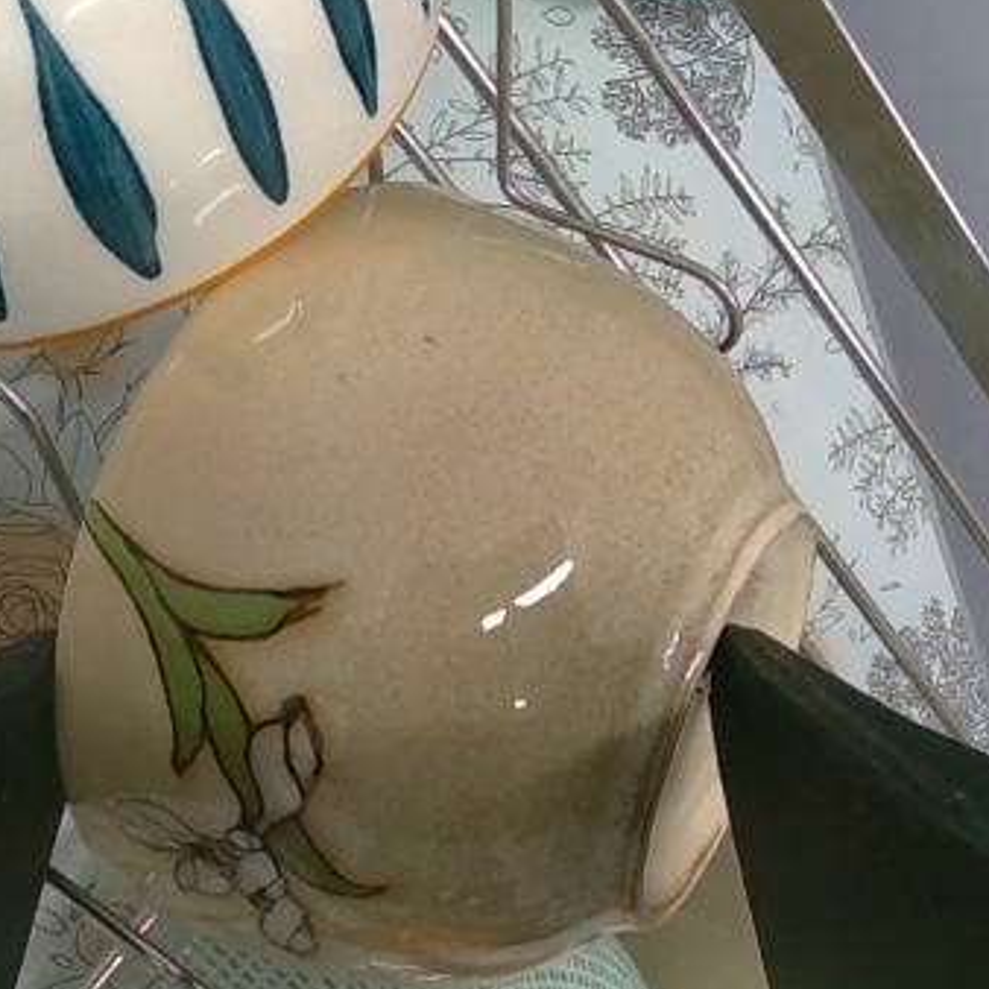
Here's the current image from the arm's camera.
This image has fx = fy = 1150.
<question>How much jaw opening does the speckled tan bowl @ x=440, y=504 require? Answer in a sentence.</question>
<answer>From the image, the width of the speckled tan bowl @ x=440, y=504 is estimated at 6.8 centimeters.</answer>
